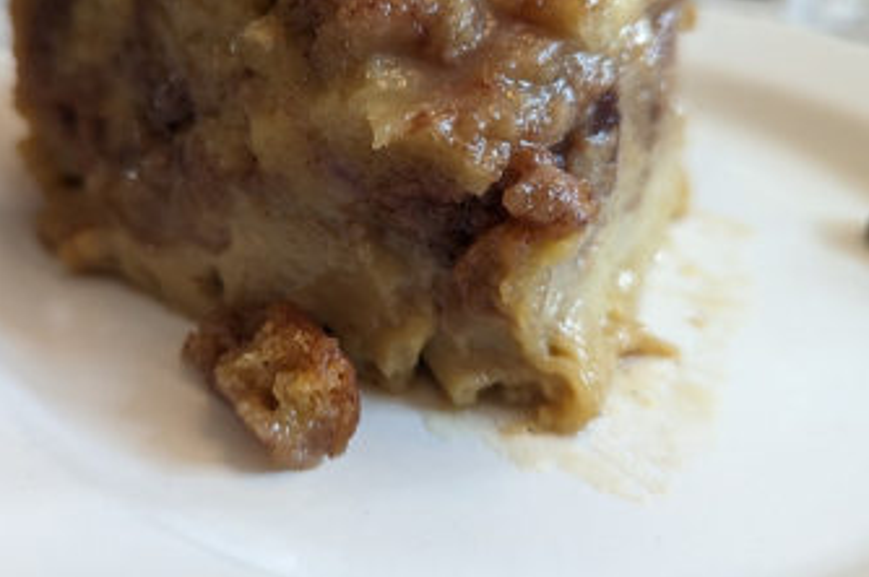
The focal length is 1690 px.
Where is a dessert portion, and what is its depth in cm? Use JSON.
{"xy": [365, 79], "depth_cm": 20.8}
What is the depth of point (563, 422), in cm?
21.5
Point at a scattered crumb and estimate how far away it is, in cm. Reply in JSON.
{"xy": [282, 380], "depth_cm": 21.0}
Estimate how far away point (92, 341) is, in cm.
22.7
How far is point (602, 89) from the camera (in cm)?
21.4
